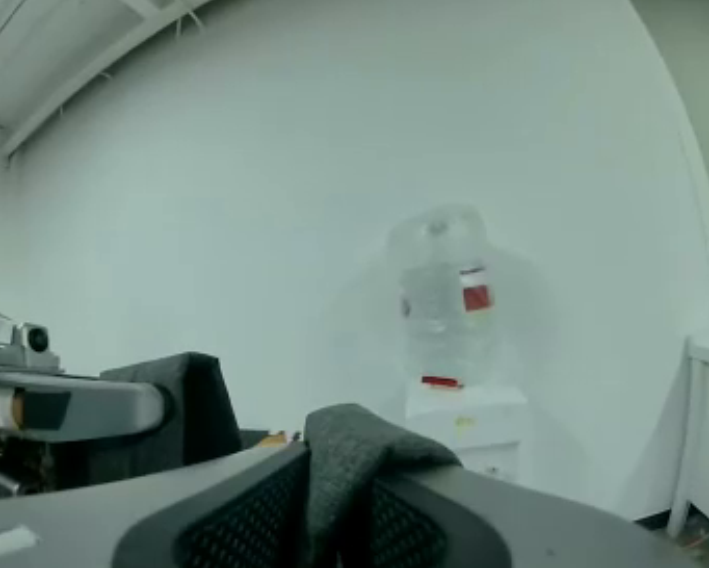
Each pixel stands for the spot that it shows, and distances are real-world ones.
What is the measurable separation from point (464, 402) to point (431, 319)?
0.220 meters

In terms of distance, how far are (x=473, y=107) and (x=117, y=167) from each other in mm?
1735

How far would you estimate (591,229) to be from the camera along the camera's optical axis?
0.930 meters

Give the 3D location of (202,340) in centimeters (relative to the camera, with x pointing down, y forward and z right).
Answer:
(23.9, 123.2, -64.3)

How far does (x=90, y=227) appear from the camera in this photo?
141.4 cm

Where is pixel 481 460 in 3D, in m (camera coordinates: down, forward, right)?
(0.439, 0.704, 0.324)

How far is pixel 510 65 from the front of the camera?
988 millimetres

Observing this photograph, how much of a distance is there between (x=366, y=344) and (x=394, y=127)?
782 millimetres

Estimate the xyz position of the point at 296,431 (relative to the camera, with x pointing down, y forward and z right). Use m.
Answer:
(0.575, 1.136, -0.220)

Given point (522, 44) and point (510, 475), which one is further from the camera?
point (522, 44)

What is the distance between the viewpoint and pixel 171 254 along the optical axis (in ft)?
4.185

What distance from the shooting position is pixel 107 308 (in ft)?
4.490

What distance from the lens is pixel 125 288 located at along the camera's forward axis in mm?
1337

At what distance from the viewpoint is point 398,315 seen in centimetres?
106.5

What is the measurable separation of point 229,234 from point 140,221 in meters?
0.557

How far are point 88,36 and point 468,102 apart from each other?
2.098 m

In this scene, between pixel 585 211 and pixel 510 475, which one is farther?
pixel 585 211

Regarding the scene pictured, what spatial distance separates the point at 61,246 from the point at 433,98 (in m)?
2.194

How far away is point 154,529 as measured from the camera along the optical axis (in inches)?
1.86

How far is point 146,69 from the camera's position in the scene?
1.360 meters

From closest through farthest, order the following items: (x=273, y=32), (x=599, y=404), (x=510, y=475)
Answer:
(x=510, y=475) → (x=599, y=404) → (x=273, y=32)

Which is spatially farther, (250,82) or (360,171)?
(250,82)

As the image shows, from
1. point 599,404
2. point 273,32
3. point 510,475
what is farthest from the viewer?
point 273,32
